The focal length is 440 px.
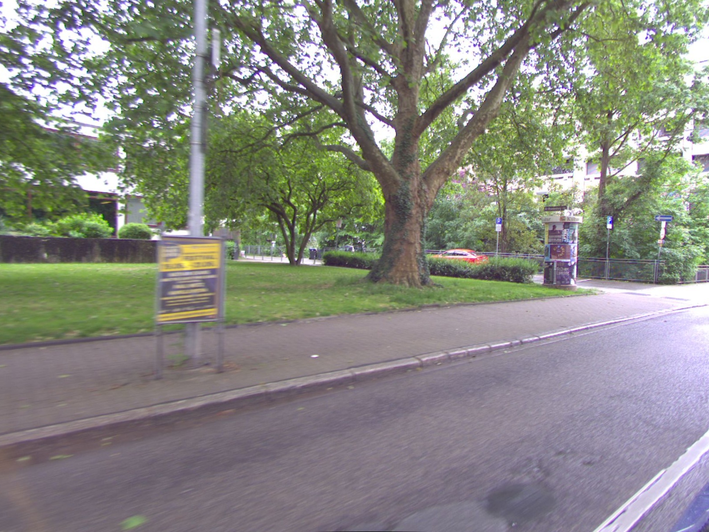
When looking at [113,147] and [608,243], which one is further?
[608,243]

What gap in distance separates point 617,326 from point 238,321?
8.06m

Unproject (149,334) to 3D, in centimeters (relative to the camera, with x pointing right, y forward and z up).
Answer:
(-310, 680, -100)

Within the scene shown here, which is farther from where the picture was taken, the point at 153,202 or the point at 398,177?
the point at 153,202

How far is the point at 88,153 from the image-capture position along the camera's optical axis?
1227 centimetres

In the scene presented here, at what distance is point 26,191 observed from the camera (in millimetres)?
14435

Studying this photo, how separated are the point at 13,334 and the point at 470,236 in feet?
94.3

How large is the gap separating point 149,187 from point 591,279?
2150 centimetres

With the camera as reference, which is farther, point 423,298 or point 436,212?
point 436,212

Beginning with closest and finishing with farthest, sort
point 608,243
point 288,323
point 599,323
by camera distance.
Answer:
point 288,323, point 599,323, point 608,243

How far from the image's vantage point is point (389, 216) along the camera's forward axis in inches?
506

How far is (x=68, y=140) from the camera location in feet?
39.2

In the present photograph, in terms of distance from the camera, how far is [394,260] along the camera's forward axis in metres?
12.8

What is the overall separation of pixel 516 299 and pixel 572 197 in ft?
90.9

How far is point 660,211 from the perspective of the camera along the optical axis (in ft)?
80.7

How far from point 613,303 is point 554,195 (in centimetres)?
2709

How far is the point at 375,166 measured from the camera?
12.1 meters

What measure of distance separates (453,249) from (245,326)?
78.2 feet

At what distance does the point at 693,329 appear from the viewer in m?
9.13

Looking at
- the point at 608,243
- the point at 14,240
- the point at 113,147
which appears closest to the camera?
the point at 113,147

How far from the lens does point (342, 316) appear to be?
8982 mm

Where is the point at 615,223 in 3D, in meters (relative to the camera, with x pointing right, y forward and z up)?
(14.50, 23.87, 2.28)

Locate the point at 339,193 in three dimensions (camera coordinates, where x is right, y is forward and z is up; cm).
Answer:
(-106, 3081, 486)
